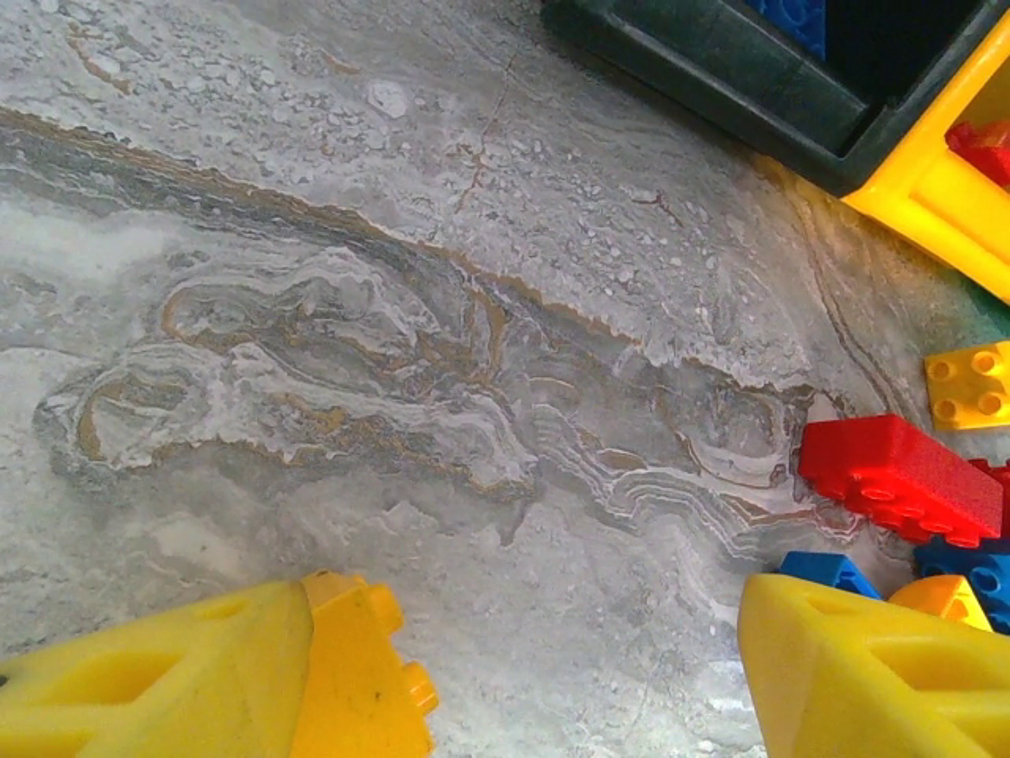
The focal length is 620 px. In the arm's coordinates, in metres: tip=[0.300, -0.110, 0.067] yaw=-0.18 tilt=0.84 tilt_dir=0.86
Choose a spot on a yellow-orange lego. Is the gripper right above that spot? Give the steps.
Yellow-orange lego: pixel (360, 671)
Going straight down, the gripper lands at: (403, 588)
Offset right in the picture ≈ -0.018 m
Offset up in the picture ≈ -0.010 m
Picture right, in the arm's axes = (cos(yaw), sin(yaw)) = (cos(-0.18), sin(-0.18)) = (0.984, -0.179)
Picture up, in the arm's axes = (-sin(yaw), cos(yaw)) = (0.179, 0.984)
Move = offset right × picture right + offset up × picture up = -0.018 × (0.984, -0.179) + (-0.010) × (0.179, 0.984) = (-0.020, -0.007) m
New position = tip + move = (0.300, -0.110) + (-0.020, -0.007) = (0.280, -0.117) m
Distance to move = √((-0.020)² + (-0.007)²) = 0.021 m
Lined up (within 0.02 m)? 0.021 ≥ 0.02, so no
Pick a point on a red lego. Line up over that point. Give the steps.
Red lego: pixel (900, 476)
Going straight down, the gripper lands at: (403, 588)
Offset right in the picture ≈ 0.143 m
Offset up in the picture ≈ 0.029 m
Picture right, in the arm's axes = (cos(yaw), sin(yaw)) = (cos(-0.18), sin(-0.18)) = (0.984, -0.179)
Picture up, in the arm's axes = (-sin(yaw), cos(yaw)) = (0.179, 0.984)
Move = offset right × picture right + offset up × picture up = 0.143 × (0.984, -0.179) + 0.029 × (0.179, 0.984) = (0.146, 0.003) m
New position = tip + move = (0.300, -0.110) + (0.146, 0.003) = (0.446, -0.107) m
Distance to move = √(0.146² + 0.003²) = 0.146 m
Lined up before moving (within 0.02 m)? 0.146 ≥ 0.02, so no
